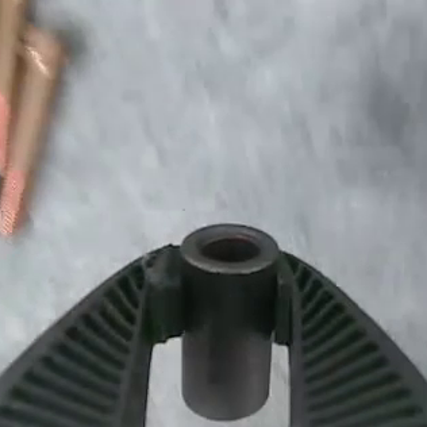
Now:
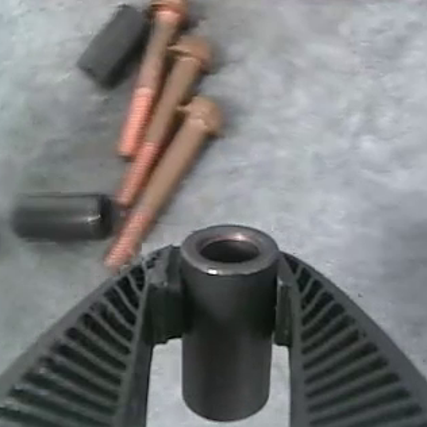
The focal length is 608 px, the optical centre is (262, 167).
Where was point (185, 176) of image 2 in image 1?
[51, 117]
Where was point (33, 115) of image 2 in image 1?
out of view
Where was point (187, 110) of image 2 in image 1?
[27, 51]
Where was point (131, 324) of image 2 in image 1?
on the gripper
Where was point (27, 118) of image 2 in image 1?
out of view
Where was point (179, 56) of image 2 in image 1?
out of view
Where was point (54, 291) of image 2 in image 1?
out of view
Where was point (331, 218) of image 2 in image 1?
[211, 130]
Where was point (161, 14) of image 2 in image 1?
out of view
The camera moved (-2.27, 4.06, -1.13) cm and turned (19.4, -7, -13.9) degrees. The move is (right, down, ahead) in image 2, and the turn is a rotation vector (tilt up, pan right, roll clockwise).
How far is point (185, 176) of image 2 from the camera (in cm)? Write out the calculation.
In image 1: (51, 117)
Lens distortion: small
Corrected for the turn = (51, 117) rotated by (-19.4, 7, 13.9) degrees = (121, 282)
Parallax in y = 282 - 176 = 106 px
Pixels from centre = 282 - 167 = 115 px
Depth = (focal length * move down - pixels from centre * move ahead) / parallax = (608 * 4.06 - 115 * (-1.13)) / 106 = (2468.48 - (-129.95)) / 106 = 2598.43 / 106 = 24.5 cm
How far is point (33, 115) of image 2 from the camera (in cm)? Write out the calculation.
In image 1: out of view, so can't triangulate
Depth: about 26.5 cm
